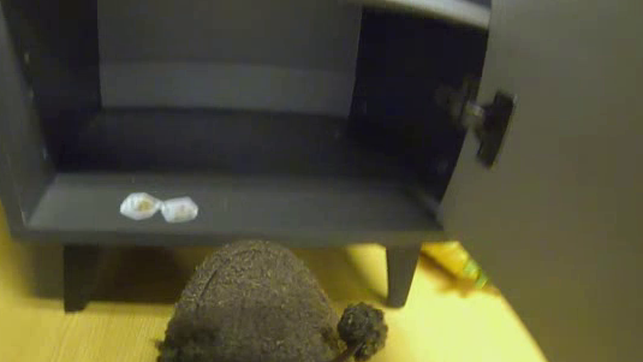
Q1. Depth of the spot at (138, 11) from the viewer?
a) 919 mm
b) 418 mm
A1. b

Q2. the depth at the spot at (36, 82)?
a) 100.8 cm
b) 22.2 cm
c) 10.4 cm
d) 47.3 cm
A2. b

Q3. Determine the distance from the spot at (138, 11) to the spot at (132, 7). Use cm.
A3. 1.0 cm.

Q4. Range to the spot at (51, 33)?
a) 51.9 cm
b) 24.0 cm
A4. b

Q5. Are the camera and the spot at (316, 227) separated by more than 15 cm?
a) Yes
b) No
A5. a

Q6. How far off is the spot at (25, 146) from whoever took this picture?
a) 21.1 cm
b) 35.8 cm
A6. a

